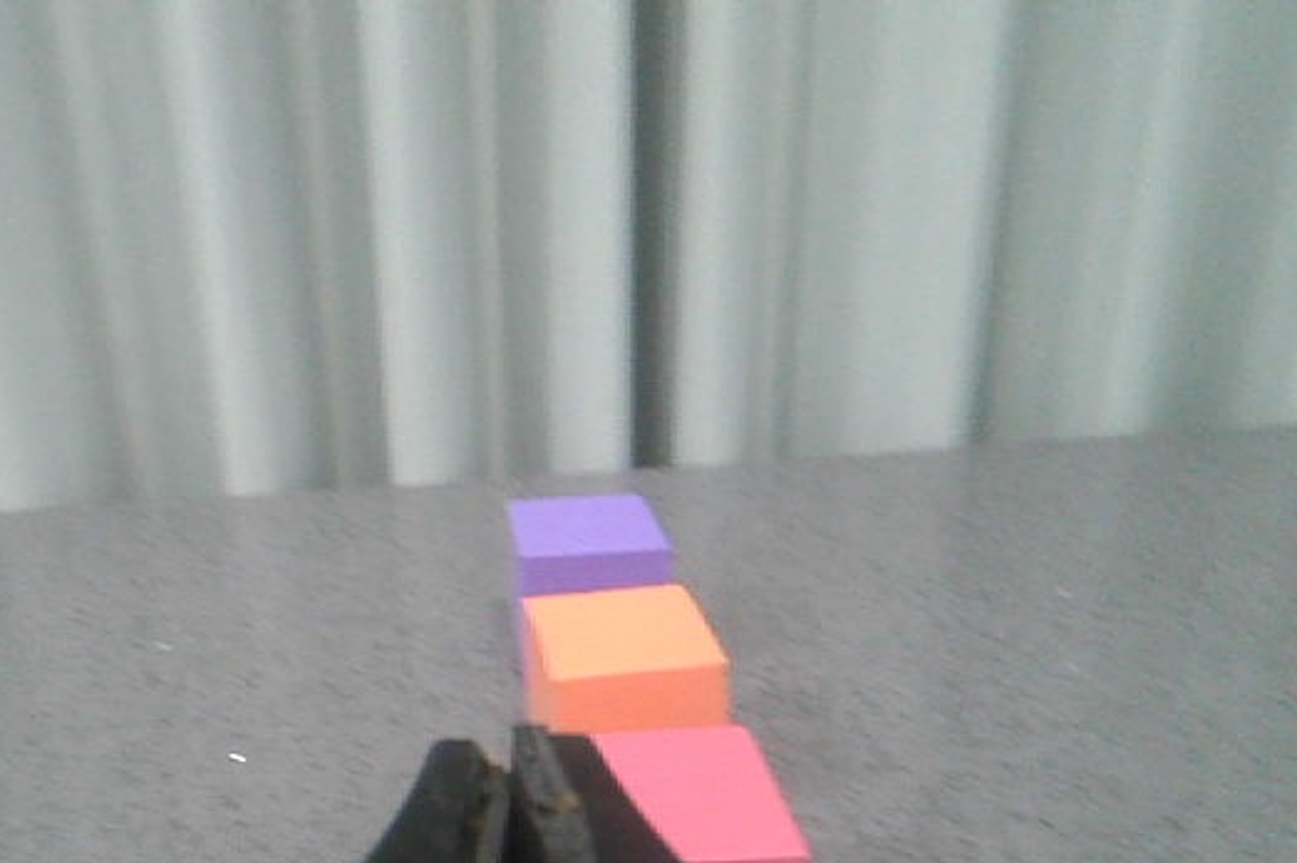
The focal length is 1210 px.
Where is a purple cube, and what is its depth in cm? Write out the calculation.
Pixel: (579, 544)
Endpoints: (517, 548), (663, 535)
Apparent size = √((663 - 517)² + (548 - 535)²) = 147 px
Actual size ≈ 6.0 cm
Distance from the camera = focal length × actual size / apparent size = 1210 × 6.0 / 147 = 49.4 cm
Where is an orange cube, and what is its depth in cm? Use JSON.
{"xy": [621, 658], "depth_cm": 40.4}
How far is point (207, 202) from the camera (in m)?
0.648
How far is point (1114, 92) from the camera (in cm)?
69.7
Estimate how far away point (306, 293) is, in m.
0.702
